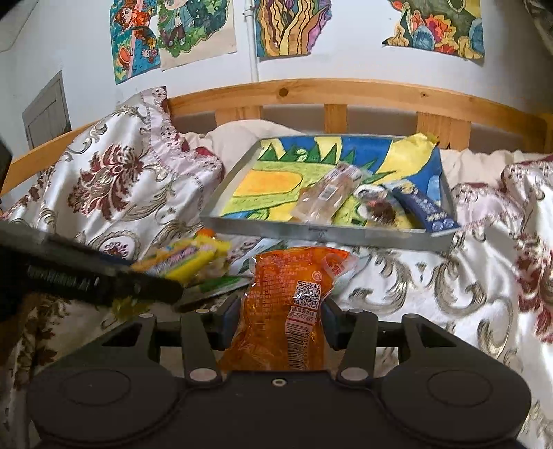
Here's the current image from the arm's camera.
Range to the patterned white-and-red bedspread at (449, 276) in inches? about 9.2 inches
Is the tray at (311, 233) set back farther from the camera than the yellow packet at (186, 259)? yes
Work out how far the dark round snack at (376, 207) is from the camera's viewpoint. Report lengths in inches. about 11.9 inches
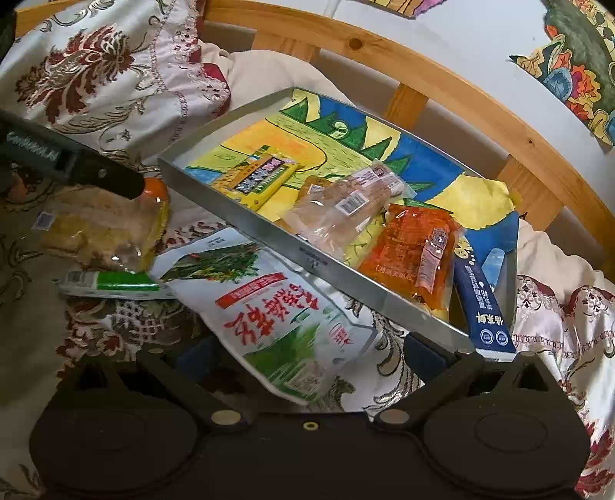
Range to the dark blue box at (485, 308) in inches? about 7.5 inches
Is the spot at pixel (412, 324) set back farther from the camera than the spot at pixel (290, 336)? yes
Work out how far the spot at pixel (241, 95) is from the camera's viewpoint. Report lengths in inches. about 12.9 inches
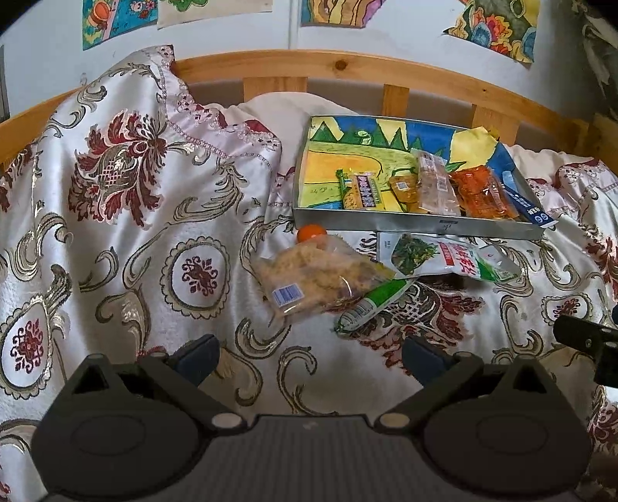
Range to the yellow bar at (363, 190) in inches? about 13.9 inches
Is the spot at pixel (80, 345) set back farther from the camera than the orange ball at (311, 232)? no
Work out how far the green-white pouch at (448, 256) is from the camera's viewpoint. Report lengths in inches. about 10.2 inches
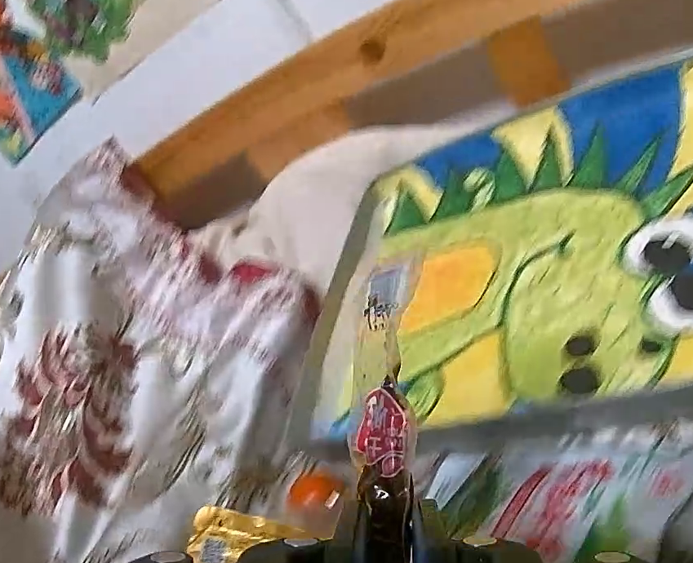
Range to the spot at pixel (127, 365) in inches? about 19.6 inches
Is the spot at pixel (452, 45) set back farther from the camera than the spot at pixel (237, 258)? no
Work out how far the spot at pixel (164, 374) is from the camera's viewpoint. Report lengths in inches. about 19.1 inches
